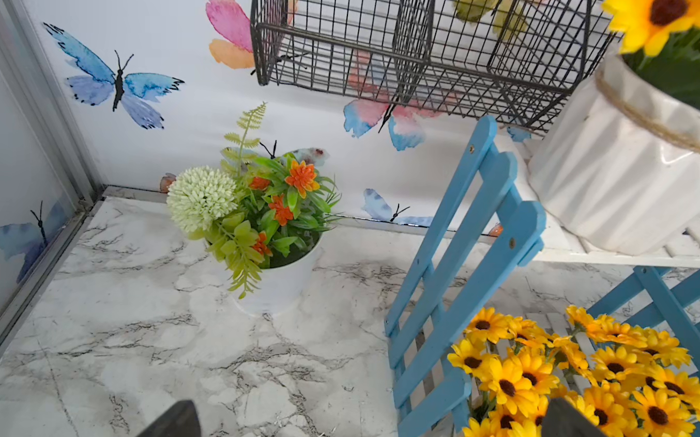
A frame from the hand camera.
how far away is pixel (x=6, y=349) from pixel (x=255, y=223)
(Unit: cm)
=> About 28.4 centimeters, straight-line.
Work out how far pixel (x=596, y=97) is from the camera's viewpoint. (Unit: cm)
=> It's 17.3 centimeters away.
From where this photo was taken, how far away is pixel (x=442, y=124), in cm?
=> Looks like 46.6 centimeters.
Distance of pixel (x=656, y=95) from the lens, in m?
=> Depth: 0.148 meters.
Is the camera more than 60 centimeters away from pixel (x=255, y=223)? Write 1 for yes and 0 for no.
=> 0
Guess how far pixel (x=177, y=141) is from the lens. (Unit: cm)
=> Maybe 49.3 centimeters.
